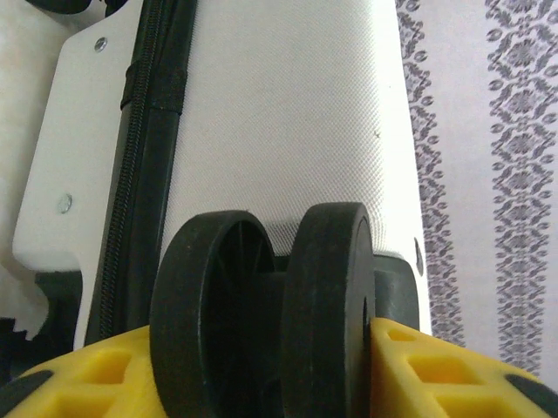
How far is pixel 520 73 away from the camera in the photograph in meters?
0.406

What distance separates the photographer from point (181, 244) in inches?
2.88

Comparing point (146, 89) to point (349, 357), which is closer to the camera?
point (349, 357)

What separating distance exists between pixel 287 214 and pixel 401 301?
5.4cm

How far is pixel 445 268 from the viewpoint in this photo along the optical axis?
0.630 meters

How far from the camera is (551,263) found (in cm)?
55.4

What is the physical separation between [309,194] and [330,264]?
59 mm

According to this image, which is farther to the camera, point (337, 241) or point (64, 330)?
point (64, 330)

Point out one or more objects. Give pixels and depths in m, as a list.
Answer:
- caster wheel (327, 305): 0.061 m

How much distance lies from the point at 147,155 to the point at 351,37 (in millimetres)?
101

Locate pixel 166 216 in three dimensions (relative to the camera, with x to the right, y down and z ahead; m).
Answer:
(-0.045, 0.002, 0.145)

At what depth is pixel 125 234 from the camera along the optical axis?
14.3 cm

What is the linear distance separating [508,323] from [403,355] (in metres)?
0.767

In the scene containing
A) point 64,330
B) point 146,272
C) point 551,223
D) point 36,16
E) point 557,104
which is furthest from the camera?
point 551,223

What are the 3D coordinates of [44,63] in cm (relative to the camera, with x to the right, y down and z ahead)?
(-16.5, -10.7, 24.4)

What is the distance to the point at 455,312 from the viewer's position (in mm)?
694

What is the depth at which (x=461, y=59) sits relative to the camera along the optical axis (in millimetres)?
414

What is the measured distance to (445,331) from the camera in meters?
0.740
